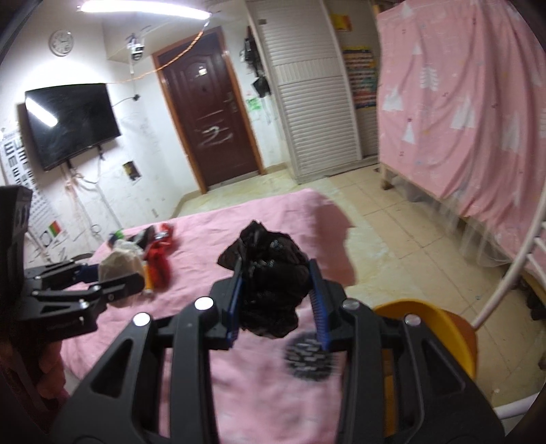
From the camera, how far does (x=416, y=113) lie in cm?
100.7

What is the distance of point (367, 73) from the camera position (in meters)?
1.686

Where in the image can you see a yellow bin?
(437, 334)

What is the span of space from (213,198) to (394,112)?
83.74 inches

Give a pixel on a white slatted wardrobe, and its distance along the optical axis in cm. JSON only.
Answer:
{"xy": [317, 92], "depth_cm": 172.2}

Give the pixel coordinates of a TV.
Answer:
(68, 123)

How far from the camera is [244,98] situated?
2202 mm

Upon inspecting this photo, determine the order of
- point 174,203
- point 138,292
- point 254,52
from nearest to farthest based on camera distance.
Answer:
1. point 138,292
2. point 254,52
3. point 174,203

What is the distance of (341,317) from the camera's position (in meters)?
0.074

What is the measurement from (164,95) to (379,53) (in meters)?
2.526

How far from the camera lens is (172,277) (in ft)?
0.911

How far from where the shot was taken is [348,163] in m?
2.128

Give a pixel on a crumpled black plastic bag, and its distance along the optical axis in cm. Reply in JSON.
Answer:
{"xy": [269, 269], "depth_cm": 10.5}

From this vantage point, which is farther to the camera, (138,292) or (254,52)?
(254,52)

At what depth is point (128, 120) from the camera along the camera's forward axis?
5.299 ft

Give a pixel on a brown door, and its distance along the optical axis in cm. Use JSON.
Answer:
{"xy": [212, 127], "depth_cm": 235.4}

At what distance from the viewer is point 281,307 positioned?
0.330ft

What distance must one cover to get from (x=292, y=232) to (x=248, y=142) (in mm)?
2439

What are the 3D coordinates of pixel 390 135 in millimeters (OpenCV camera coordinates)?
(847, -593, 1326)

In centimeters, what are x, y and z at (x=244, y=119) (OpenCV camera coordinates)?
(-39.2, -114.9, 233.0)

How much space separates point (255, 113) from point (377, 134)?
1.444 metres

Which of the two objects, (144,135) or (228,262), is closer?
(228,262)
